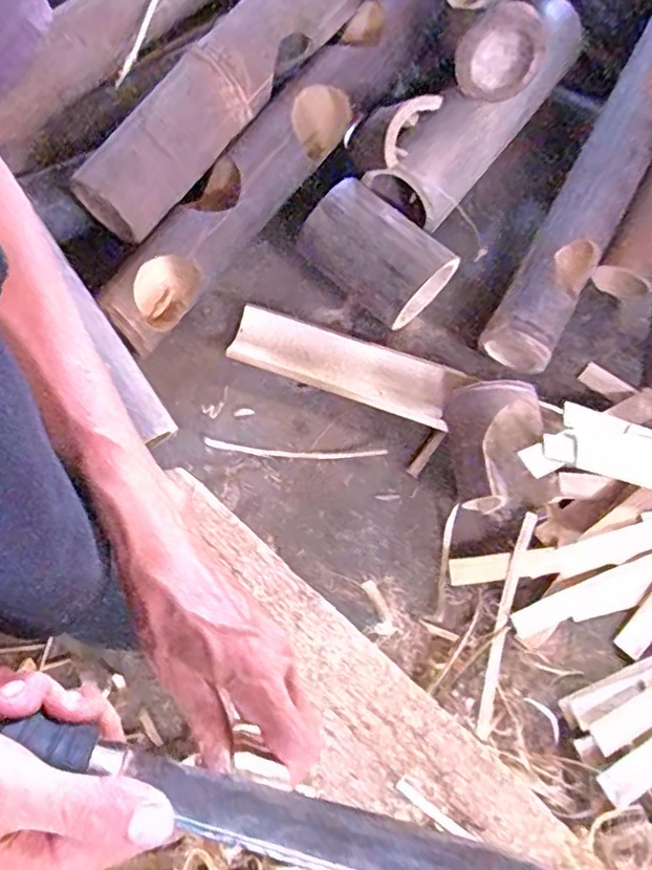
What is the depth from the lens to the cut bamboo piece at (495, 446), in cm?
53.7
